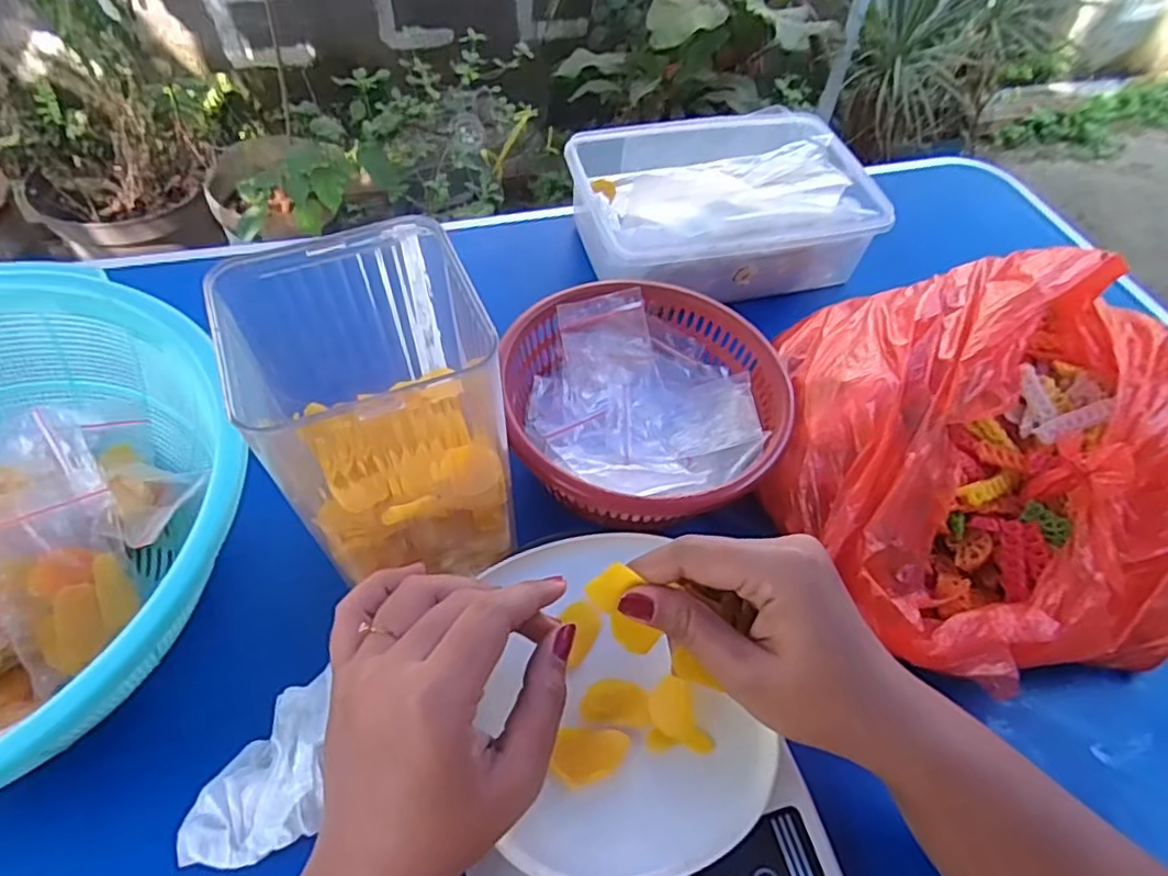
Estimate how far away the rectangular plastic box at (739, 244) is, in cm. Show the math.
Edges: (576, 230), (886, 195)
Actual size: about 25.8 cm
Size in pixels = sqrt((886 - 576)^2 + (230 - 195)^2) = 312 px
Focal length: about 680 px
Distance = focal length * actual size / size in pixels = 680 * 25.8 / 312 = 56.2 cm
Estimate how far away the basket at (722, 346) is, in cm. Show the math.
Edges: (502, 400), (795, 400)
Actual size: about 18.4 cm
Size in pixels = 795 - 502 = 293 px
Distance = focal length * actual size / size in pixels = 680 * 18.4 / 293 = 42.7 cm
